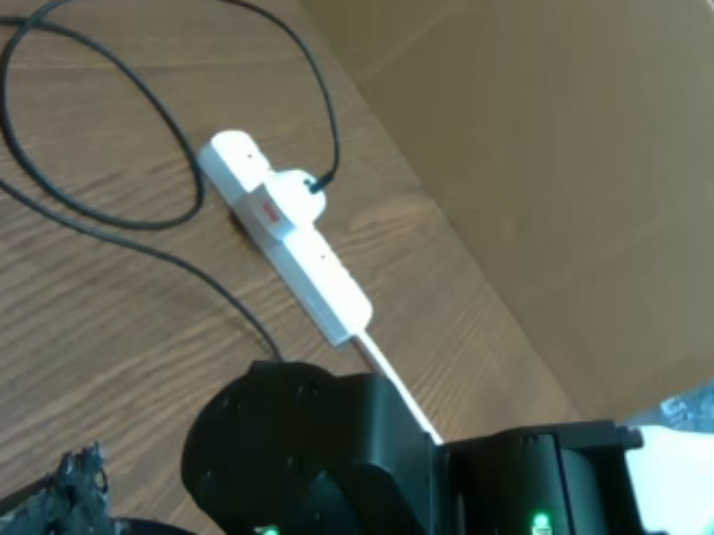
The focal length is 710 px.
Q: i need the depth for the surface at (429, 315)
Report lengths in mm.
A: 791 mm from the camera.
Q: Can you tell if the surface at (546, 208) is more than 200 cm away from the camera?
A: No.
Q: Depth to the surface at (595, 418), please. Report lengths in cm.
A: Roughly 96.7 cm.
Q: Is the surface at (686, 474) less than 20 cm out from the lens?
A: No.
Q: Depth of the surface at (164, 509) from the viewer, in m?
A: The surface at (164, 509) sits about 0.427 m away.
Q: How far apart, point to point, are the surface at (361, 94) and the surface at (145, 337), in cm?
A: Estimated: 58.6 cm.
